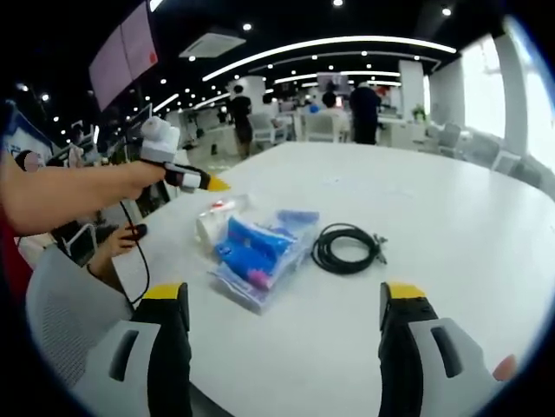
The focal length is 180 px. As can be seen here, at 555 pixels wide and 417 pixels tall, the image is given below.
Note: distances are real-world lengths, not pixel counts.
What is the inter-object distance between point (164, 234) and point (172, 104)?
600.9 centimetres

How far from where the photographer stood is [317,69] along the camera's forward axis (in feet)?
15.175

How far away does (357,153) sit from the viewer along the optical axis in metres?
0.825

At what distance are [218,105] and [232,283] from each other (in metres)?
5.871

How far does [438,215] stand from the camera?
0.326m

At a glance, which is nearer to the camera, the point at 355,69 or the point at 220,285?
the point at 220,285

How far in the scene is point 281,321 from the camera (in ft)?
0.668

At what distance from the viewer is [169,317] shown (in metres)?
0.063

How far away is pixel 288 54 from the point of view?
3.918 metres

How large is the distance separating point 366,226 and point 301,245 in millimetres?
155

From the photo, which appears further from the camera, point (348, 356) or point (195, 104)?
point (195, 104)

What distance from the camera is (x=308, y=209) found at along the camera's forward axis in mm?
433

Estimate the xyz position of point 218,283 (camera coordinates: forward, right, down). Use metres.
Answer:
(0.269, -0.102, 0.129)

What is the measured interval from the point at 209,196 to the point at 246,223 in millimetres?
325

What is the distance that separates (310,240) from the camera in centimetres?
32.9

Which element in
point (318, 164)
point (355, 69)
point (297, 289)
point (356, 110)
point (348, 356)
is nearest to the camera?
point (348, 356)

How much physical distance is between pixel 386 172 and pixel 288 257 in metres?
0.528

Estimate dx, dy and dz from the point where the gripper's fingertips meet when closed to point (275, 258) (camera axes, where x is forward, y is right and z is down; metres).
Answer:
(0.131, -0.020, 0.022)

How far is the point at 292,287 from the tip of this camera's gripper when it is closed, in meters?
0.140

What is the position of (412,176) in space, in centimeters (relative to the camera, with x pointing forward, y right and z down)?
(52.8, 46.4, -10.0)

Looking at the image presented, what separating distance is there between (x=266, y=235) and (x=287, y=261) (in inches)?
2.37

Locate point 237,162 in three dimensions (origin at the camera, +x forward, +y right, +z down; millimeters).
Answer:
(3941, -983, -954)

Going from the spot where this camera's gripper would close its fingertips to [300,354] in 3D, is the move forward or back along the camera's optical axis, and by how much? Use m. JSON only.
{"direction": "forward", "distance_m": 0.032}

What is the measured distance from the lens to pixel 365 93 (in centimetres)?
204.2

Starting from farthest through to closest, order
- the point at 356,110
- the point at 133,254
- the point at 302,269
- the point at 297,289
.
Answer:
the point at 356,110 → the point at 133,254 → the point at 302,269 → the point at 297,289

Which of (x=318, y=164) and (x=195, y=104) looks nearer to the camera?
(x=318, y=164)

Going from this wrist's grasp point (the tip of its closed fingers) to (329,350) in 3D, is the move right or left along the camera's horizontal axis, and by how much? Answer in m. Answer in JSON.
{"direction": "right", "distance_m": 0.044}
